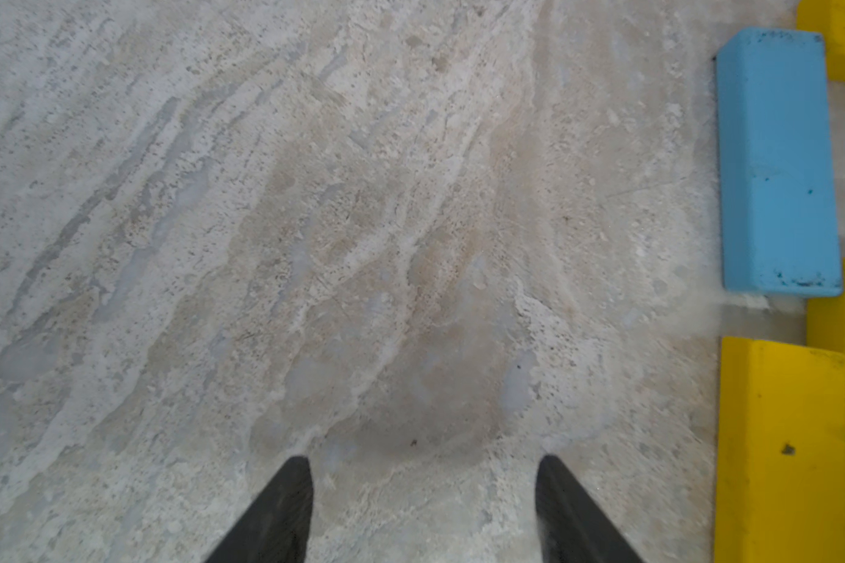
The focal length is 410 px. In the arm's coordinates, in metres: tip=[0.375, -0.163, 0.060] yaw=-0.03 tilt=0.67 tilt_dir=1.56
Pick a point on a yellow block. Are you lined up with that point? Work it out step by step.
Yellow block: at (781, 511)
Spot straight below the gripper: (427, 425)
Gap right in the image ~ 0.106 m
Gap up in the image ~ -0.020 m
Image right, in the arm's axes = (cos(yaw), sin(yaw)) = (cos(-0.03), sin(-0.03)) = (1.000, -0.030)
Image up, in the arm's axes = (-sin(yaw), cos(yaw)) = (0.030, 1.000)
Move = gap right * image right + gap up * image up = 0.106 * (1.000, -0.030) + (-0.020) * (0.030, 1.000) = (0.105, -0.023) m
Target = tip + move = (0.375, -0.163) + (0.105, -0.023) = (0.480, -0.186) m
Length of the move = sqrt(0.105**2 + (-0.023)**2) = 0.107 m
Lined up (within 0.02 m)? 0.107 >= 0.02, so no
